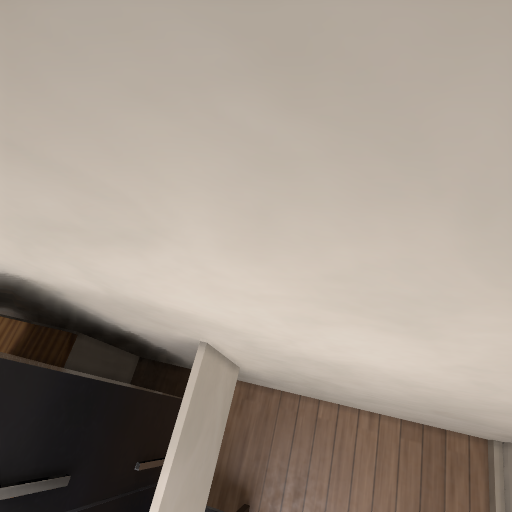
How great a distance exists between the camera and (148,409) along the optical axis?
1.65 m

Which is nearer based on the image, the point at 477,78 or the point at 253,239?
the point at 477,78

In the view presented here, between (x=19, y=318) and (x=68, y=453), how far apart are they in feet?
4.85

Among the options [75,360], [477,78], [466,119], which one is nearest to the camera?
[477,78]

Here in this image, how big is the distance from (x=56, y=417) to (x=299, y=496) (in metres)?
1.88

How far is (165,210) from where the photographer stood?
0.43 m

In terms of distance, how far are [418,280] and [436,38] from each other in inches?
12.54

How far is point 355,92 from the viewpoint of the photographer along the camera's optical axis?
225 millimetres

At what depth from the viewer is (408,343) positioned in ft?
2.34

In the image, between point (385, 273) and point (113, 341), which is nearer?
point (385, 273)

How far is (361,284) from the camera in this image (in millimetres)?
500

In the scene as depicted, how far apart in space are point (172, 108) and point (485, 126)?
221 mm

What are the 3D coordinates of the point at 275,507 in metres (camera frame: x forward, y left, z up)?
(2.319, -0.128, -1.656)

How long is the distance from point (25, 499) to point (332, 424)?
195.0 cm

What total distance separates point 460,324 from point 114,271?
65.0cm

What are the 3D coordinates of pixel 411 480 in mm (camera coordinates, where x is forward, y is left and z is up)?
(2260, -998, -1441)

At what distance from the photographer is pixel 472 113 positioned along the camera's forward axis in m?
0.22

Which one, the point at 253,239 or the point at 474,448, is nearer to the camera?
the point at 253,239

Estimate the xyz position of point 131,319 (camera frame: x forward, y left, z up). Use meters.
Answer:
(1.263, 0.446, -0.228)

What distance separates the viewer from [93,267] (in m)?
0.75

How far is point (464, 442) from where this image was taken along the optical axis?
230.1 centimetres

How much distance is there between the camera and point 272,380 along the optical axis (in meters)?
2.09

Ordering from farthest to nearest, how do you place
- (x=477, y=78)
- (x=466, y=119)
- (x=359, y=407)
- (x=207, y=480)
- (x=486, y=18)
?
1. (x=359, y=407)
2. (x=207, y=480)
3. (x=466, y=119)
4. (x=477, y=78)
5. (x=486, y=18)
